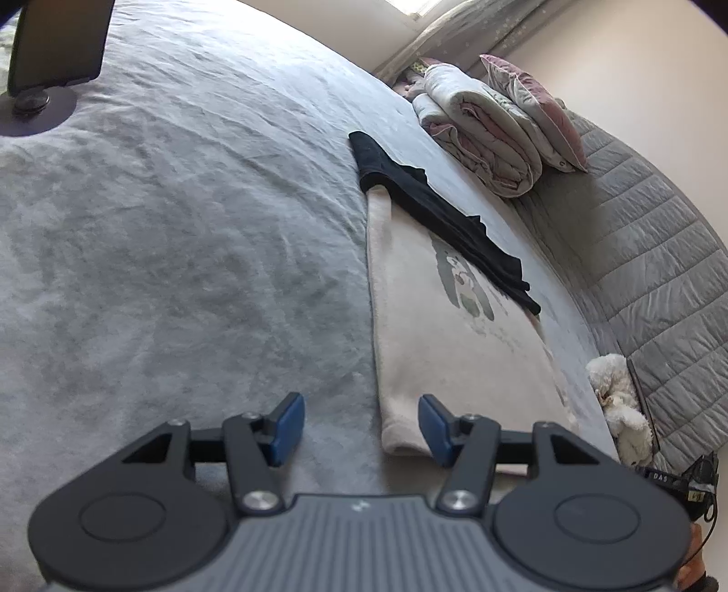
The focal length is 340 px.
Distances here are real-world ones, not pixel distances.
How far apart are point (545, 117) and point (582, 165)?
298 mm

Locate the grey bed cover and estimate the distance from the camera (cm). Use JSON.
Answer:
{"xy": [183, 255], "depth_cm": 15.9}

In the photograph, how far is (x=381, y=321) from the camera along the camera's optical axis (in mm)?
236

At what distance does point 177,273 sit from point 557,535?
6.96 inches

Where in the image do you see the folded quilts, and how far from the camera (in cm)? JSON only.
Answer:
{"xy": [478, 133], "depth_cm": 101.1}

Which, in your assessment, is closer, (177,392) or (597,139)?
(177,392)

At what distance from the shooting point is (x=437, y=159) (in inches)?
31.68

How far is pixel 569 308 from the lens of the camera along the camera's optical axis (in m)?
0.84

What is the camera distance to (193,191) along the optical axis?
0.19m

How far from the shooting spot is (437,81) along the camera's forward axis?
1072 millimetres

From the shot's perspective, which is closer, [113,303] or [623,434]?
[113,303]

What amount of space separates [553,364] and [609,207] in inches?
36.73

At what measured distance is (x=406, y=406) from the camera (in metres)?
0.20

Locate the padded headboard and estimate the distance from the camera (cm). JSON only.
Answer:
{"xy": [647, 255], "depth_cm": 80.6}

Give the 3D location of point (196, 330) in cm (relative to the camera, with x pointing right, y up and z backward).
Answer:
(-7.4, -0.4, -14.4)

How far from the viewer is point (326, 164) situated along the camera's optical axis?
1.120ft

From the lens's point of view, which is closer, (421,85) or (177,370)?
(177,370)

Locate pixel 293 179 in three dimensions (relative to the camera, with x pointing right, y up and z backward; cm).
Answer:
(-5.7, 12.4, -27.5)

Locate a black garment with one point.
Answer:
(436,204)

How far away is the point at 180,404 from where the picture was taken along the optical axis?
4.77 inches

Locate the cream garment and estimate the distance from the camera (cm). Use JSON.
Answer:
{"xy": [460, 347], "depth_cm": 29.5}

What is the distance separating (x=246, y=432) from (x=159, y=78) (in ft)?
1.15
